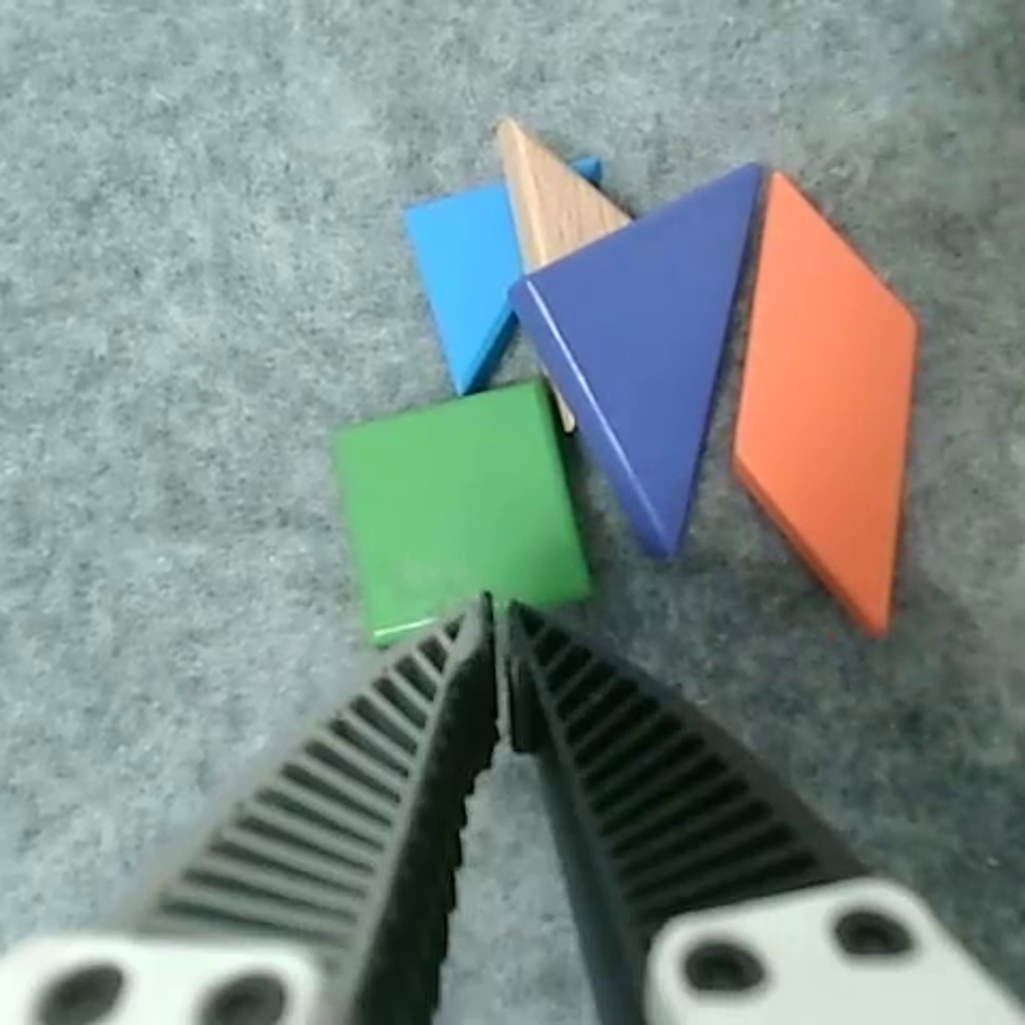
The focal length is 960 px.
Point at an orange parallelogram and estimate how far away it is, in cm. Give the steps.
Pixel: (829, 393)
Edge pixels: (740, 394), (910, 412)
Apparent size = sqrt((910 - 740)^2 + (412 - 394)^2) = 171 px
True size: about 2.5 cm
Depth = focal length * true size / apparent size = 960 * 2.5 / 171 = 14.0 cm
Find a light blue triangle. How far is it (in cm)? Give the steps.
Pixel: (462, 265)
Edge pixels: (452, 195), (497, 358)
Apparent size = sqrt((497 - 452)^2 + (358 - 195)^2) = 169 px
True size: about 2.8 cm
Depth = focal length * true size / apparent size = 960 * 2.8 / 169 = 15.9 cm
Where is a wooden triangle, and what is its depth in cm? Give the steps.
Pixel: (552, 197)
Edge pixels: (516, 123), (579, 249)
Apparent size = sqrt((579 - 516)^2 + (249 - 123)^2) = 141 px
True size: about 2.1 cm
Depth = focal length * true size / apparent size = 960 * 2.1 / 141 = 14.3 cm
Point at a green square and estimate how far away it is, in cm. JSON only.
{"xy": [458, 511], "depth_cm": 14.1}
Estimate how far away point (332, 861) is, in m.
0.09
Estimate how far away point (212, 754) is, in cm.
15.3
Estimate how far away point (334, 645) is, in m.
0.15
